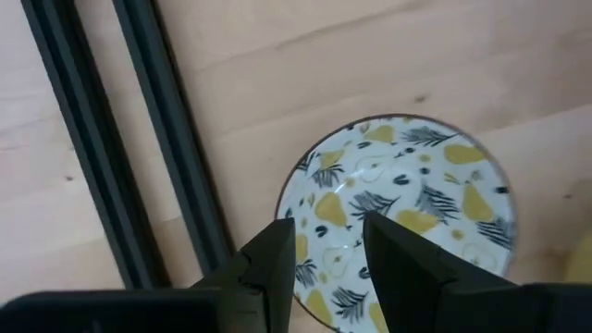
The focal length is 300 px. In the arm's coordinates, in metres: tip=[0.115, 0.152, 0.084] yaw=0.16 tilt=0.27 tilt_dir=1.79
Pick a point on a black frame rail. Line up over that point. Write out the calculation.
Black frame rail: pixel (175, 143)
Where the gripper would land: (316, 186)
Gap right in the image: about -0.088 m
Gap up in the image: about 0.028 m
Image right, in the arm's axes = (cos(yaw), sin(yaw)) = (cos(0.16), sin(0.16)) = (0.987, 0.159)
Image up, in the arm's axes = (-sin(yaw), cos(yaw)) = (-0.159, 0.987)
Move = gap right * image right + gap up * image up = -0.088 * (0.987, 0.159) + 0.028 * (-0.159, 0.987) = (-0.091, 0.014) m
Target = tip + move = (0.115, 0.152) + (-0.091, 0.014) = (0.024, 0.166) m
Length of the move = sqrt((-0.091)^2 + 0.014^2) = 0.092 m
Lined up before the move (within 0.02 m)? 0.092 >= 0.02, so no
